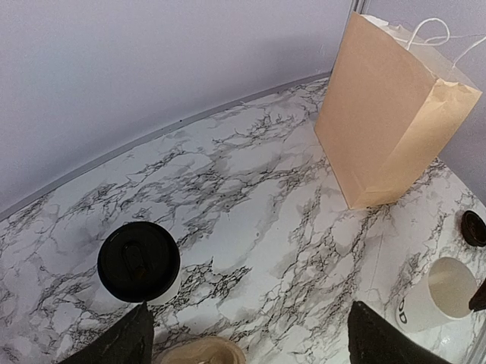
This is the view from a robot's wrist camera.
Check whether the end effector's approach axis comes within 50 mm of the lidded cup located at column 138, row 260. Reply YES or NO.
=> NO
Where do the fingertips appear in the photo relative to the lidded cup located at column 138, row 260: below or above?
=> below
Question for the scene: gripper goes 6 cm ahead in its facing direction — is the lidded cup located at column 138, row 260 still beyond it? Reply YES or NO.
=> YES
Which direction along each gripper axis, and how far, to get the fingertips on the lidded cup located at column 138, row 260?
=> left 108 mm, down 73 mm and forward 115 mm
